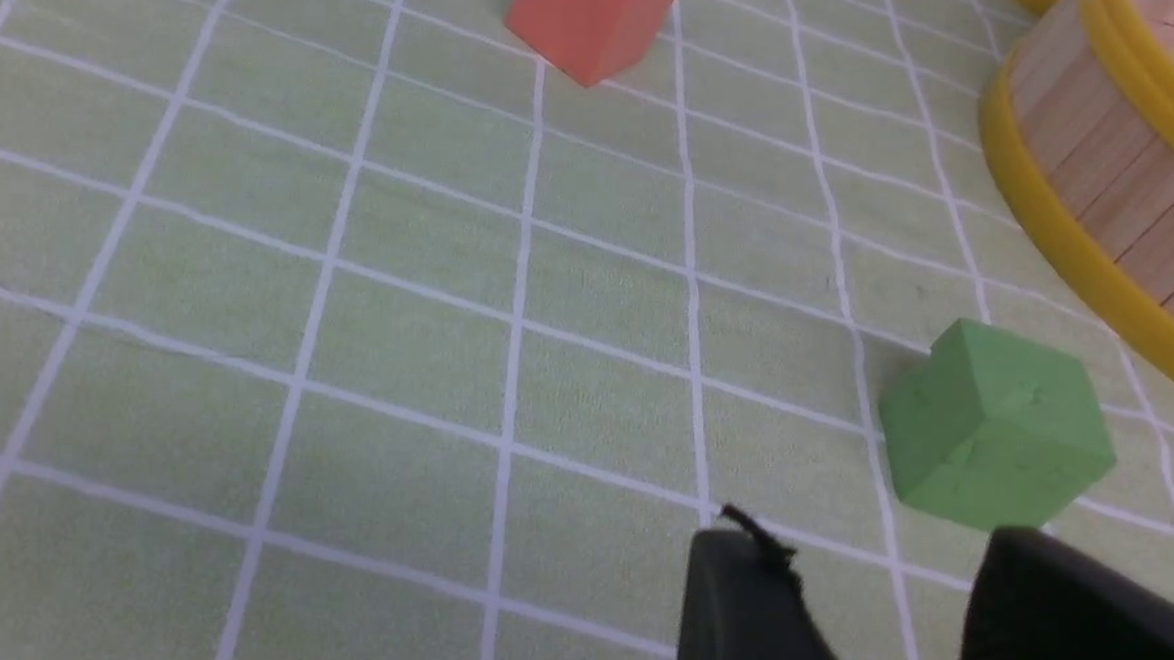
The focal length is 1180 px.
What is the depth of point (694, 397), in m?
0.29
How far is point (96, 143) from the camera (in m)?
0.28
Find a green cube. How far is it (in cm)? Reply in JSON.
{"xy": [996, 424], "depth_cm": 26.8}
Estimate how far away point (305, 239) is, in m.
0.28
